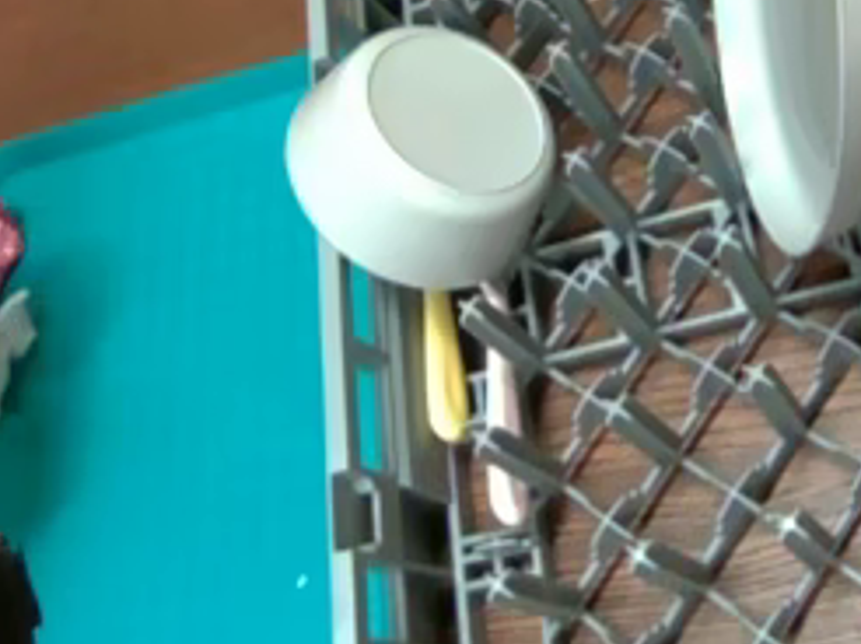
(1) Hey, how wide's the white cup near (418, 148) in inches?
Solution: 4.2
